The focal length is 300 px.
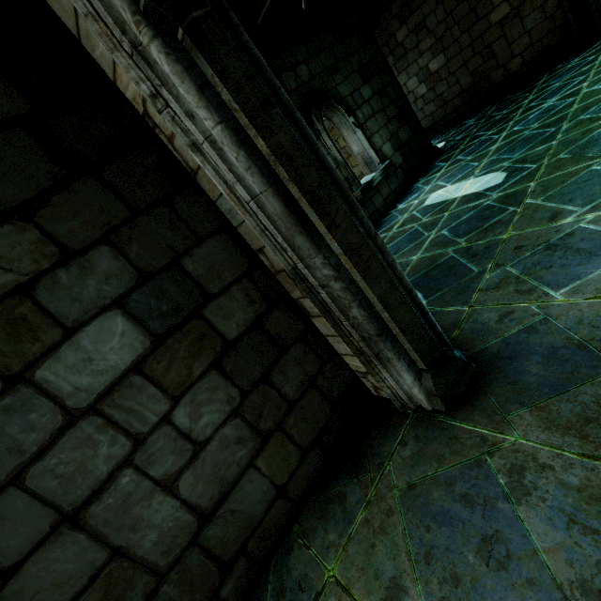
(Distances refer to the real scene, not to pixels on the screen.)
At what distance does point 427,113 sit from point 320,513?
42.9 feet

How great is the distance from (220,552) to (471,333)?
2.63m

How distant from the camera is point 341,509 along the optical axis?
7.27 feet

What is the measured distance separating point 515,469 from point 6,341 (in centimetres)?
290

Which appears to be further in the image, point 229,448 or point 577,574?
point 229,448

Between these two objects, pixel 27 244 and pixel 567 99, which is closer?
pixel 27 244

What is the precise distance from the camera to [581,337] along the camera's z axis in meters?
2.06

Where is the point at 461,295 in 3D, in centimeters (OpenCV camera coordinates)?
(173, -6, 322)

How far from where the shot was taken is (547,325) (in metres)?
2.30

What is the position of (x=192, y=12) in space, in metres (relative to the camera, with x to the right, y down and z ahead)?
(-0.54, -1.44, 1.51)

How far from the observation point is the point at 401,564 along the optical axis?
1722 millimetres

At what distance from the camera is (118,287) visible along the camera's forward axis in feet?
6.15

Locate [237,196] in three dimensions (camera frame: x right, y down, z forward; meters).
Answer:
(-0.40, -0.65, 1.88)

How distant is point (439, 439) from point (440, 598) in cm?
87

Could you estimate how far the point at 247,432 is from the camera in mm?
2232

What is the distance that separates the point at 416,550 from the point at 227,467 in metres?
1.28

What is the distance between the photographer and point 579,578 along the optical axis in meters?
1.28

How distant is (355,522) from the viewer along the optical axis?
2.07 metres

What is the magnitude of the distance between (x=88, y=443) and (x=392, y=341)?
6.69 feet

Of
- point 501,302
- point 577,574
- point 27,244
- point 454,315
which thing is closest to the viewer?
point 577,574

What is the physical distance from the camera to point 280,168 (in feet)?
5.90

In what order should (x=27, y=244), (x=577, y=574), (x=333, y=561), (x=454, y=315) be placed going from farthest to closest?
1. (x=454, y=315)
2. (x=333, y=561)
3. (x=27, y=244)
4. (x=577, y=574)

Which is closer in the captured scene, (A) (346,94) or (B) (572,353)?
(B) (572,353)
